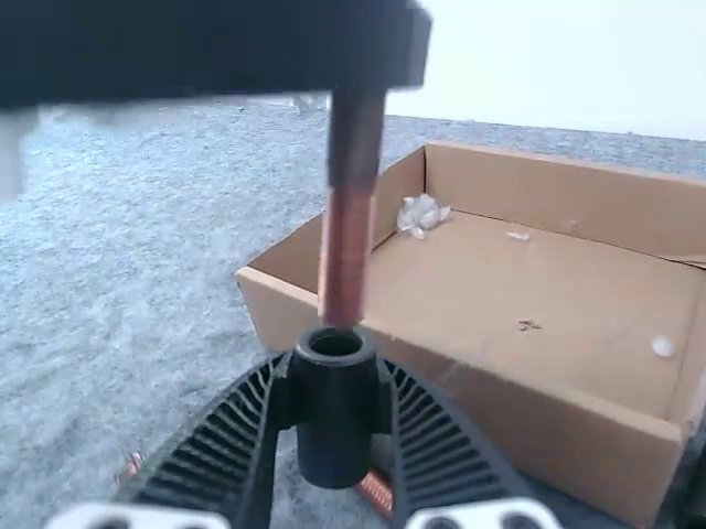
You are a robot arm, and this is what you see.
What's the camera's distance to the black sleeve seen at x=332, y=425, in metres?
It's roughly 0.111 metres from the lens.

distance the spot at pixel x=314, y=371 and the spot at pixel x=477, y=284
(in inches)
It comes to 6.0 inches.

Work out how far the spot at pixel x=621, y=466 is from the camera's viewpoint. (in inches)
The camera is 5.2 inches from the spot at pixel x=621, y=466.

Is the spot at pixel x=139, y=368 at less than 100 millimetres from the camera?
no

